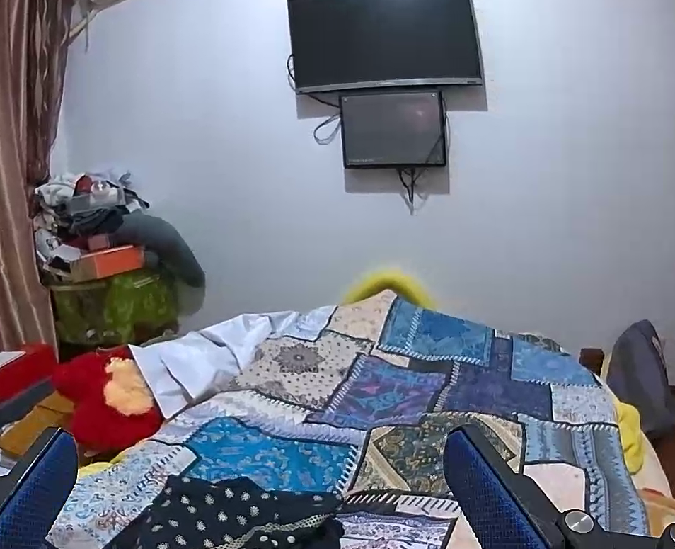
[request] Give me the range from the camera to the spot at 210,526. Use centimeters. Roughly is fine. Write numbers in words.
[reply] thirty-nine centimetres
[request] the camera and the spot at 295,117 less than 90 centimetres apart? Yes or no?
[reply] no
[request] Of the two, the spot at 375,314 and the spot at 27,61, which is closest to the camera?
[reply] the spot at 375,314
[request] Of the spot at 89,329 and the spot at 626,401, which one is farther from the camera?
[reply] the spot at 89,329
[request] Estimate, in the real 3D scene, the distance from the spot at 626,401 to the spot at 210,526. Use centimeters. Roughly is fine. Write numbers in words.
[reply] one hundred sixty-three centimetres
[request] How far into the scene is the spot at 580,35, counting from the camera in centimeters? Roughly is fine. Write numbers in words.
[reply] one hundred thirty-seven centimetres
